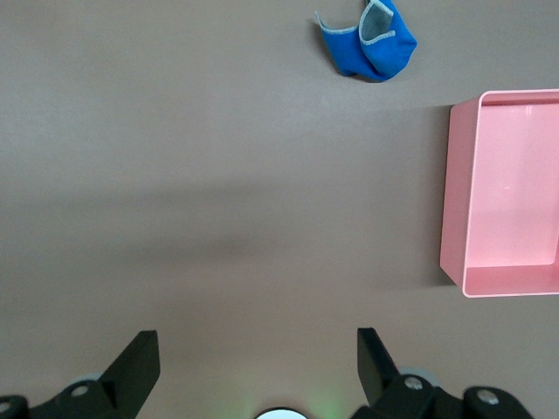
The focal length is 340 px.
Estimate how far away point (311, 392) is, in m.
0.700
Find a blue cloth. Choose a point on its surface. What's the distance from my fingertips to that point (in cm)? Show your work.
Where the fingertips would meet: pixel (259, 333), depth ≈ 16.4 cm
Blue cloth: pixel (376, 48), depth ≈ 48.7 cm
Ahead = object depth - fingertip depth = 48.7 - 16.4 = 32.3 cm
Right of the fingertips ≈ 14.8 cm
Down from the fingertips ≈ -29.5 cm
Straight-line distance = sqrt(ahead^2 + right^2 + down^2) = sqrt(32.3^2 + 14.8^2 + (-29.5)^2) = 46.2 cm
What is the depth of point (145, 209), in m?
0.615
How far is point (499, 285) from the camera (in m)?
0.576
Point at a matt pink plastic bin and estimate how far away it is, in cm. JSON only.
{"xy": [500, 244], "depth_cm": 63.2}
